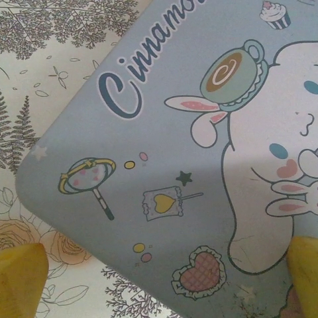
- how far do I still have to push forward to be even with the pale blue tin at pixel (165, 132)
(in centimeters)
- About 2.8 cm
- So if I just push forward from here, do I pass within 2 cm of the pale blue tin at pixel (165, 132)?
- Nope
